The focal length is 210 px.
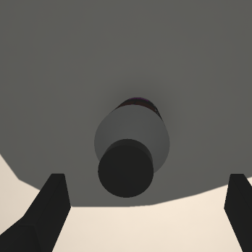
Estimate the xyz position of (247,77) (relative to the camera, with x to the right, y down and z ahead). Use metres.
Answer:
(0.154, -0.061, 0.258)

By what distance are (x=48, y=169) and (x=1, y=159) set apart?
67mm

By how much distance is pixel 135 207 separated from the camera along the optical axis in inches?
12.09

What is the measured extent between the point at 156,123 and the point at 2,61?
23.4 cm

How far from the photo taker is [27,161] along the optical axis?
0.308 meters

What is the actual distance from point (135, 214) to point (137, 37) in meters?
0.241

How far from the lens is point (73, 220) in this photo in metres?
0.320

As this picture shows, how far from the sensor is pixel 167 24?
0.837 feet

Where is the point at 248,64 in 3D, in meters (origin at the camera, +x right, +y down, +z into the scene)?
(0.154, -0.077, 0.255)

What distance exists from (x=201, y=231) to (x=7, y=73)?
343mm

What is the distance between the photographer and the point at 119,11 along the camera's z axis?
0.846ft

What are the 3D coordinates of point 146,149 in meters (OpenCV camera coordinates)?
(0.012, 0.013, 0.120)

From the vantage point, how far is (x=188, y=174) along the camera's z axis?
0.290m

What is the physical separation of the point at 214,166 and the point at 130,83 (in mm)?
160

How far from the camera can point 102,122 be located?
0.530ft

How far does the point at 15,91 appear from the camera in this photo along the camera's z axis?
0.950ft

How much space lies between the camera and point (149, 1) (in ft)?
0.827
